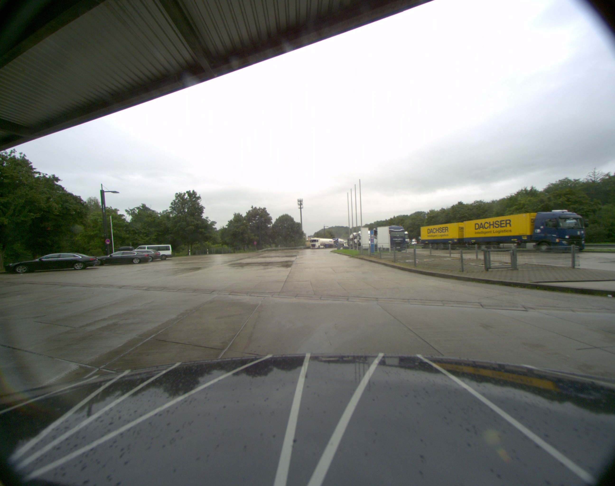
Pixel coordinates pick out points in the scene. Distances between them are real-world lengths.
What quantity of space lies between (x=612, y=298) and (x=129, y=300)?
43.5ft

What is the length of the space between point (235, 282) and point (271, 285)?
1.99 metres

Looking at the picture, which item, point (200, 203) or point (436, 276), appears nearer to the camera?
point (436, 276)

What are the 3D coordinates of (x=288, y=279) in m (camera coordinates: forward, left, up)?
(10.19, 0.95, -1.59)

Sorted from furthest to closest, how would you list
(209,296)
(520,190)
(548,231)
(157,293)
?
(520,190), (548,231), (157,293), (209,296)

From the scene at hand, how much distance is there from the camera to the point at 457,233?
99.9 feet

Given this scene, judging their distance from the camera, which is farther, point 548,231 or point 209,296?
point 548,231

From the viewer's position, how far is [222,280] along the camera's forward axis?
1018 cm

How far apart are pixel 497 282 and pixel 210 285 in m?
10.7

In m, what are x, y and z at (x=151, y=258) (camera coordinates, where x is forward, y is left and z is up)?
(25.18, 18.30, -1.54)

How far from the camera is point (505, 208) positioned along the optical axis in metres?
40.1

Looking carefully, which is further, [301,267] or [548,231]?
[548,231]

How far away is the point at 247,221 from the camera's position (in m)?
56.8

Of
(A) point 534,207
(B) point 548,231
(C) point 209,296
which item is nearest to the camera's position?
(C) point 209,296

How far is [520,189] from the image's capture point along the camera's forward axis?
1595 inches

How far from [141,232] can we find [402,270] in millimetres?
43323

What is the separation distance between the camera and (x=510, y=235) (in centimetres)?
2356

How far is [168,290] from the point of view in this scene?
8322 mm

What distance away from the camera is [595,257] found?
50.1ft

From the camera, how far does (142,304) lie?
6542 mm

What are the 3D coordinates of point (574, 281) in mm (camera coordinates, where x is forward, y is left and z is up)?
(7012, -8639, -1176)

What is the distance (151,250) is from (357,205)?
27093 mm

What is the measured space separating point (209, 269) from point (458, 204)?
60469 mm
